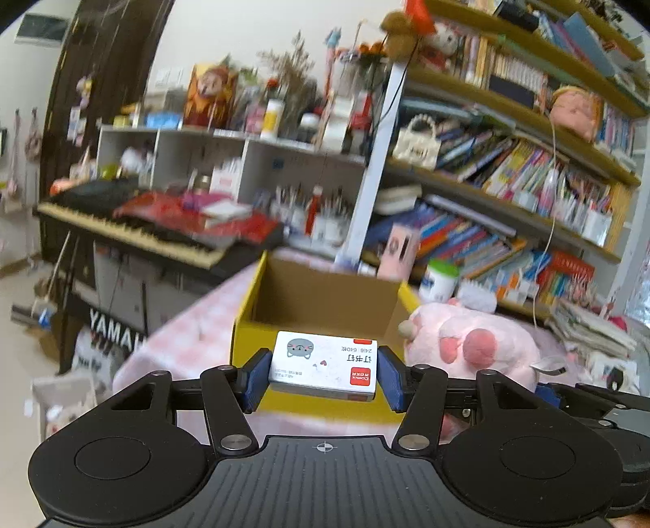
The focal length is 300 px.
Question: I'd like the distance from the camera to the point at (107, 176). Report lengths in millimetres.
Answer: Around 1000mm.

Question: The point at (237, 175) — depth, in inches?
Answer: Maybe 36.8in.

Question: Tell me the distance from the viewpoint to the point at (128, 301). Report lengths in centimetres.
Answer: 115.8cm from the camera.

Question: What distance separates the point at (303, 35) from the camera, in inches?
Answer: Around 34.5in.

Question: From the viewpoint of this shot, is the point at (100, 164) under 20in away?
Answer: no

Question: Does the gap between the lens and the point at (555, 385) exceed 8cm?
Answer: yes

